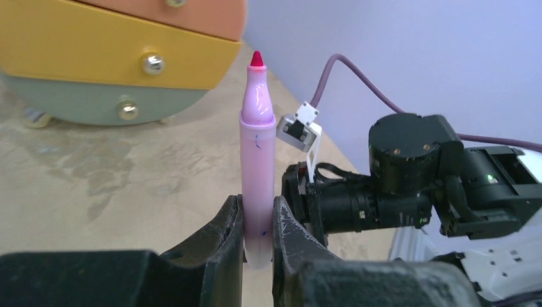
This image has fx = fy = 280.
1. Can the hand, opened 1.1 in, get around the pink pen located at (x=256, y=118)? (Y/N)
Y
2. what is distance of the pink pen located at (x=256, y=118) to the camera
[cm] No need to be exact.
That's 10 cm.
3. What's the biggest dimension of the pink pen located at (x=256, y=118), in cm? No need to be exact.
It measures roughly 10 cm.
